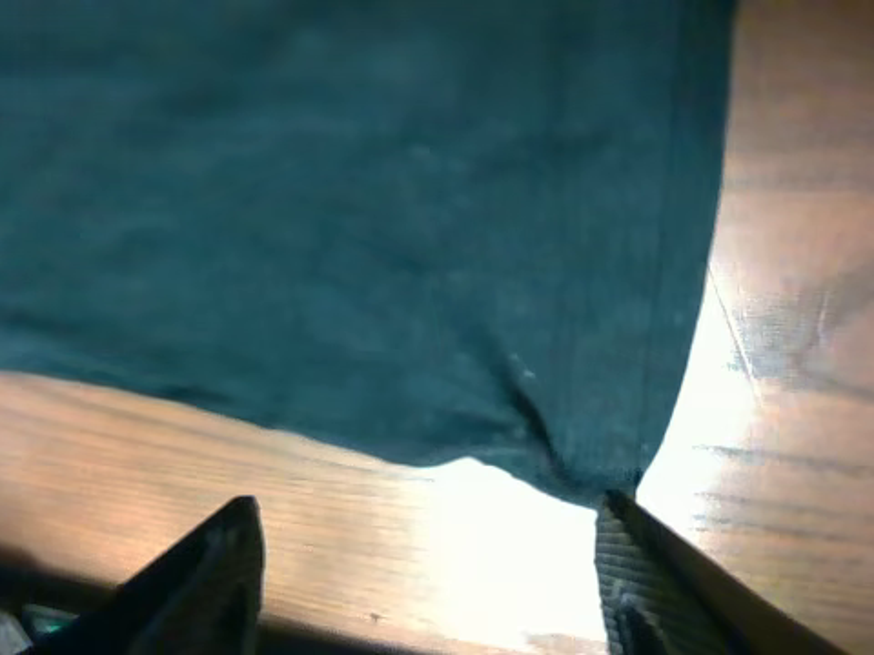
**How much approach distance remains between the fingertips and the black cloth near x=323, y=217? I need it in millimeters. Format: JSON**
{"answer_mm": 104}

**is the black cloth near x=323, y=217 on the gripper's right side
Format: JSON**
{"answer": false}

